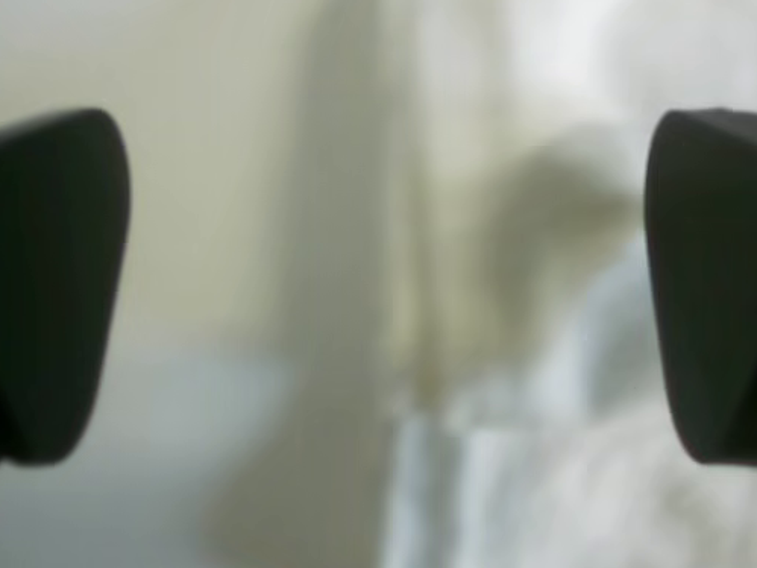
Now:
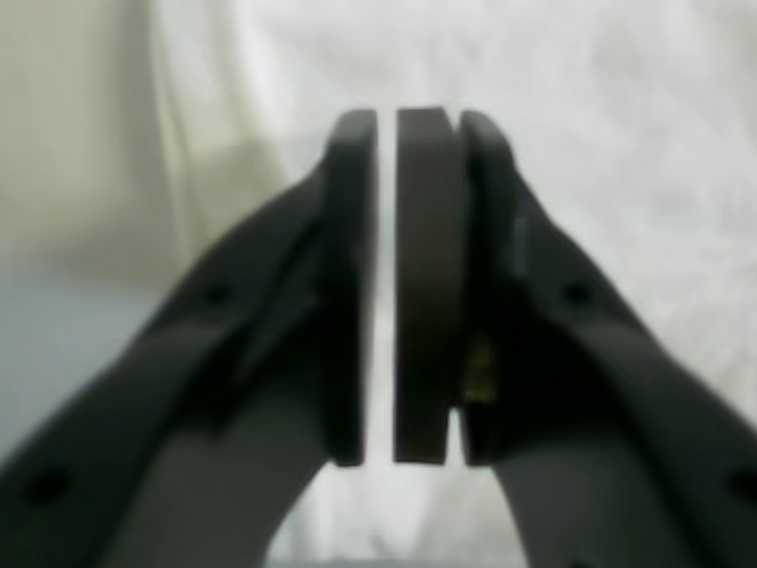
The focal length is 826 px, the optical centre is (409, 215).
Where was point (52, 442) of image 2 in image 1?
on the gripper
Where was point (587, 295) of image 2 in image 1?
on the gripper
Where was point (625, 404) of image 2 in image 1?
on the gripper
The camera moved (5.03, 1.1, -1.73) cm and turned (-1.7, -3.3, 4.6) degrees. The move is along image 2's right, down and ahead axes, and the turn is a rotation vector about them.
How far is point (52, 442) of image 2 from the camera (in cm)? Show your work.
Match in image 1: it moves with the camera, so can't triangulate
Estimated depth ≈ 6.6 cm
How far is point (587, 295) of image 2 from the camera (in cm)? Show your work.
Match in image 1: it moves with the camera, so can't triangulate
Estimated depth ≈ 8.6 cm
